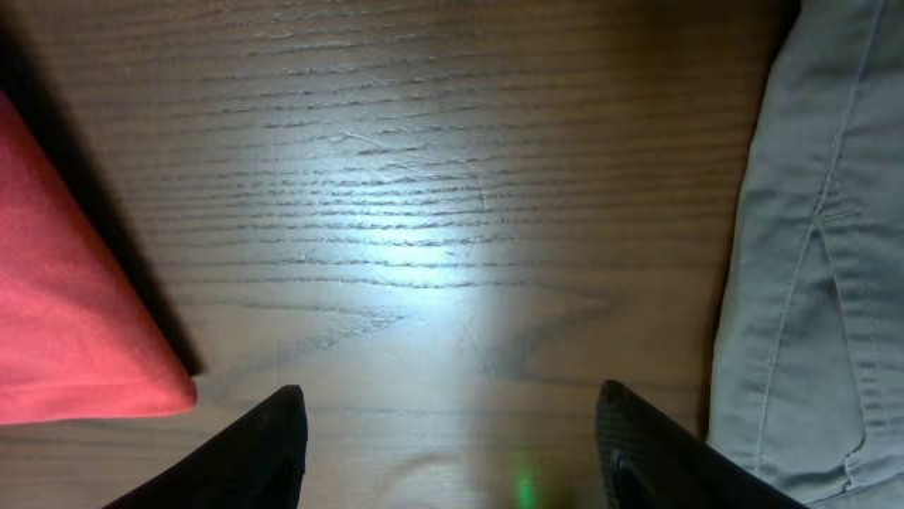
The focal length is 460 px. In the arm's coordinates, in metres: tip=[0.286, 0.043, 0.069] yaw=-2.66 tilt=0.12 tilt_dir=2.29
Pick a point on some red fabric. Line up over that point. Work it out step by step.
Red fabric: at (89, 362)
Where the gripper would land: (442, 228)
Gap right in the image ≈ -0.138 m
Gap up in the image ≈ -0.049 m
Image right, in the arm's axes = (cos(yaw), sin(yaw)) = (cos(-2.66), sin(-2.66)) = (-0.886, -0.463)
Image up, in the arm's axes = (-sin(yaw), cos(yaw)) = (0.463, -0.886)
Move = gap right · image right + gap up · image up = -0.138 · (-0.886, -0.463) + (-0.049) · (0.463, -0.886) = (0.100, 0.107) m
Goal = tip + move = (0.286, 0.043) + (0.100, 0.107) = (0.386, 0.150) m
Length of the move = √(0.100² + 0.107²) = 0.146 m
Lined up already (within 0.02 m)? 0.146 ≥ 0.02, so no
